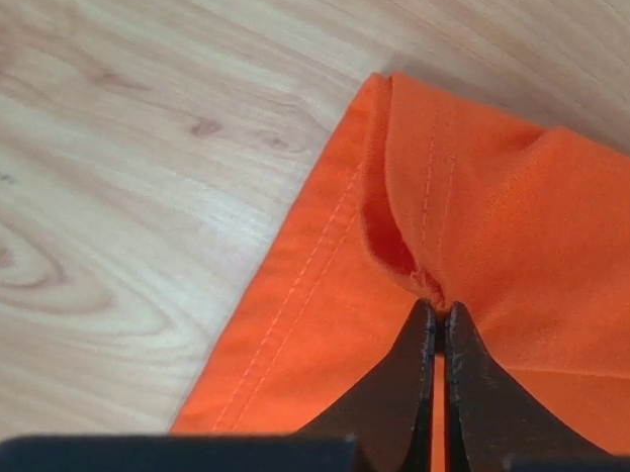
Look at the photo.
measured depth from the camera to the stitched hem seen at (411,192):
19.0 cm
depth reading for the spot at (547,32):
19.0 cm
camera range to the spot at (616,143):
19.3 cm
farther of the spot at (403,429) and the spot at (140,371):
the spot at (140,371)
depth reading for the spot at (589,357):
19.8 cm
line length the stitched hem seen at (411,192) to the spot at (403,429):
11.7 cm
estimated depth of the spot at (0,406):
23.8 cm
